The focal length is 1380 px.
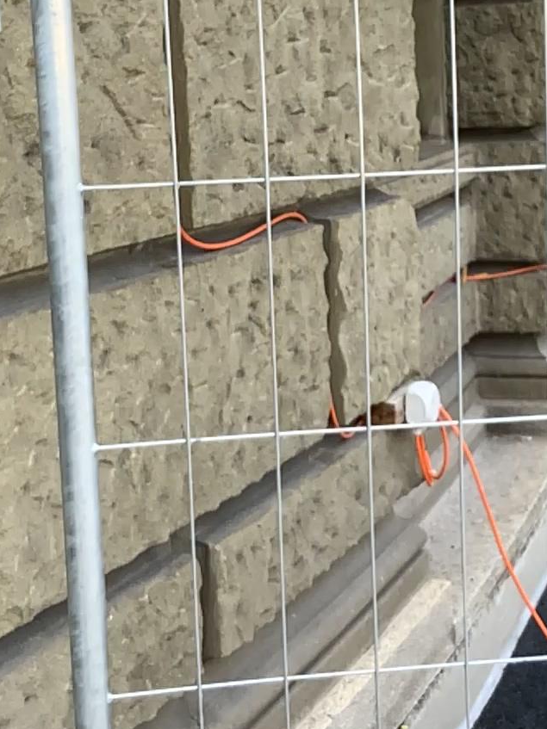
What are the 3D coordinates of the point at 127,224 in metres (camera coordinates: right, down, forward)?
(-0.24, -0.23, 2.24)

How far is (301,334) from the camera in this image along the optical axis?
111 inches

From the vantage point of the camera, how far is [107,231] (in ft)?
7.25

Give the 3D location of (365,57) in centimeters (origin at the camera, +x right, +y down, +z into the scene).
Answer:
(20, -68, 303)

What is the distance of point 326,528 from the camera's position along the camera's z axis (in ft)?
9.87

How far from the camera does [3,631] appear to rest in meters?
2.04

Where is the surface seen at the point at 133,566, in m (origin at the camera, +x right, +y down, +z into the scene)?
(-0.23, 0.33, 2.31)

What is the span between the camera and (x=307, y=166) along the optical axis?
2.80 meters

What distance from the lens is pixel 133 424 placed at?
2.27 m

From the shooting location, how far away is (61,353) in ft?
4.98

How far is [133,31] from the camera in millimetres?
2222

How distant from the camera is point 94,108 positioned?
2242 millimetres
